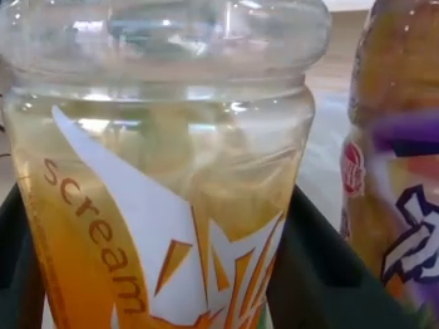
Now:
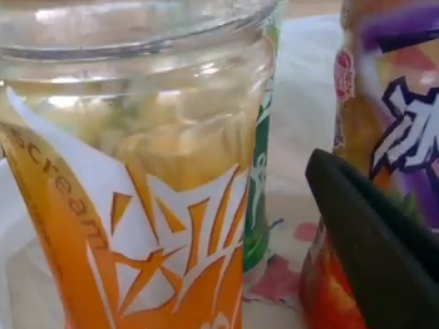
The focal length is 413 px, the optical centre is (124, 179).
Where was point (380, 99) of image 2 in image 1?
[394, 205]
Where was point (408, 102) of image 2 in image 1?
[425, 213]
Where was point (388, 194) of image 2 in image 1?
[400, 300]
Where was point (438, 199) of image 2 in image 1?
out of view
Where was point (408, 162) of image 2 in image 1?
[424, 273]
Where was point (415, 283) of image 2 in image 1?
on the gripper
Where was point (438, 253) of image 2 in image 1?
on the gripper
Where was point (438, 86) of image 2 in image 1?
out of view
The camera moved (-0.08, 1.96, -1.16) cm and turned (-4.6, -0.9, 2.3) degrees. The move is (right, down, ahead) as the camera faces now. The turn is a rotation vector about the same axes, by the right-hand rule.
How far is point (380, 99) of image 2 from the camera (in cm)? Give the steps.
Same point in image 1: (394, 205)
Lens distortion: small
With the camera's turn undone = (394, 205) rotated by (4.6, 0.9, -2.3) degrees = (403, 161)
Disparity in y = 161 − 99 = 62 px
Pixels from centre = 161 − 179 = -18 px
Depth = (focal length × move down − pixels from centre × move ahead) ÷ disparity = (413 × 1.96 − (-18) × (-1.16)) ÷ 62 = (809.48 − 20.88) ÷ 62 = 788.6 ÷ 62 = 12.7 cm
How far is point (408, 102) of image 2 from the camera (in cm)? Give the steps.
Same point in image 1: (425, 213)
Lens distortion: small
With the camera's turn undone = (425, 213) rotated by (4.6, 0.9, -2.3) degrees = (435, 168)
Disparity in y = 168 − 102 = 66 px
Pixels from centre = 168 − 179 = -11 px
Depth = (focal length × move down − pixels from centre × move ahead) ÷ disparity = (413 × 1.96 − (-11) × (-1.16)) ÷ 66 = (809.48 − 12.76) ÷ 66 = 796.72 ÷ 66 = 12.1 cm
